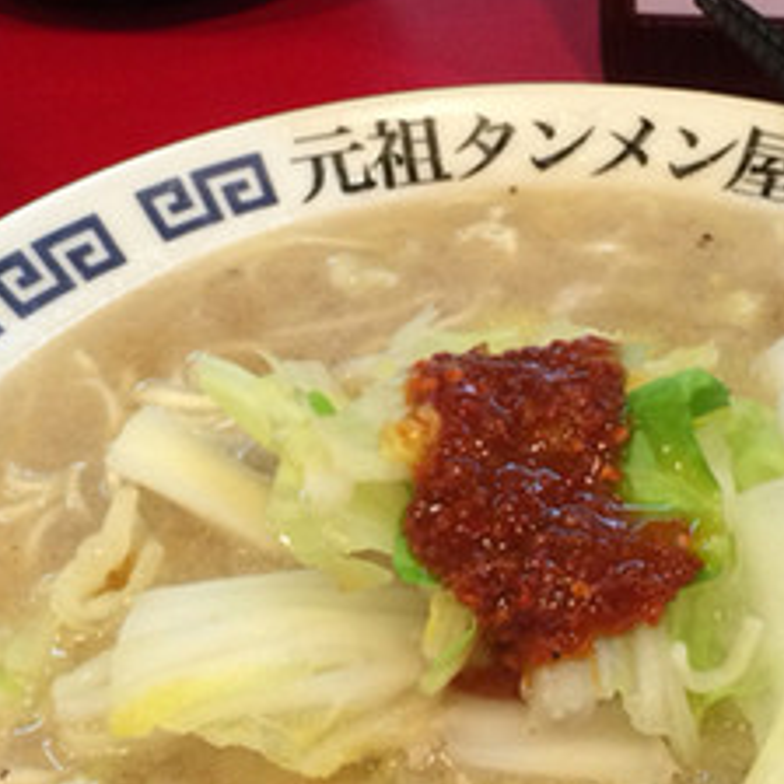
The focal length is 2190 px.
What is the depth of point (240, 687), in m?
0.339
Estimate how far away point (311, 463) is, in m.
0.350
